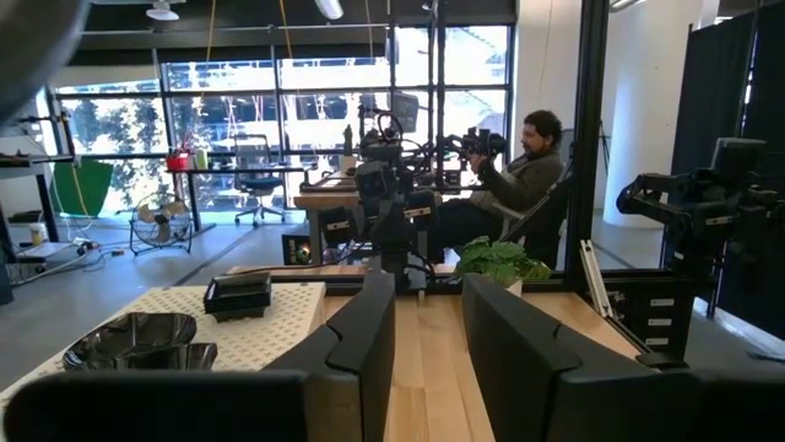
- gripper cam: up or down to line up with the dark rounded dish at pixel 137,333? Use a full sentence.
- To point straight at the dark rounded dish at pixel 137,333, the robot's hand shifts in its camera picture down.
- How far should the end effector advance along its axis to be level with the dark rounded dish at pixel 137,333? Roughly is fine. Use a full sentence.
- Projected onto the approach axis, the distance from the fingertips to the dark rounded dish at pixel 137,333 comes to 7 inches.
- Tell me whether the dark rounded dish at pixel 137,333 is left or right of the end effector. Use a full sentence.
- Relative to the gripper, the dark rounded dish at pixel 137,333 is on the left.
